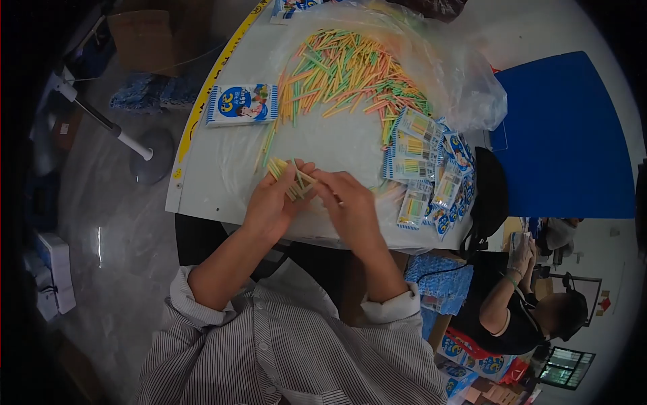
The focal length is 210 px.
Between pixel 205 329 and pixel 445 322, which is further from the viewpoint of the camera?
pixel 445 322

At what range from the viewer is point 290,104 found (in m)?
0.302

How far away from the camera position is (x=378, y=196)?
367 mm

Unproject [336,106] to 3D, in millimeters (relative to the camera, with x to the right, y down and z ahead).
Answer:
(-2, -188, 337)

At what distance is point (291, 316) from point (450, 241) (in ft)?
1.334

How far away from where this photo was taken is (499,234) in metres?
0.623

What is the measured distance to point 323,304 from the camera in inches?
17.39

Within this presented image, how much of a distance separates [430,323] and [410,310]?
1.941ft

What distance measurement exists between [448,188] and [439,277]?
335 millimetres

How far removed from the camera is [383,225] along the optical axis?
14.64 inches

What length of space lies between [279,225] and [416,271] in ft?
1.437

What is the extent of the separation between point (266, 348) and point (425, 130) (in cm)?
46.6

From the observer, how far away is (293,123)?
30.7 centimetres

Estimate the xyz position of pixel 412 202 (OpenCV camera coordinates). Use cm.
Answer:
(14.4, -1.6, 38.5)

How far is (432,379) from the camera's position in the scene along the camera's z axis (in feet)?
0.576

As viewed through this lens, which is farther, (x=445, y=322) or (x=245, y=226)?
(x=445, y=322)

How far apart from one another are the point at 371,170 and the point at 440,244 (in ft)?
0.817

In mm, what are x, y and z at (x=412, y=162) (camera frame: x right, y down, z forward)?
(144, -94, 372)

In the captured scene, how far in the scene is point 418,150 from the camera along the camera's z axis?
1.214ft

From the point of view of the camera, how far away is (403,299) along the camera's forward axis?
0.282 meters
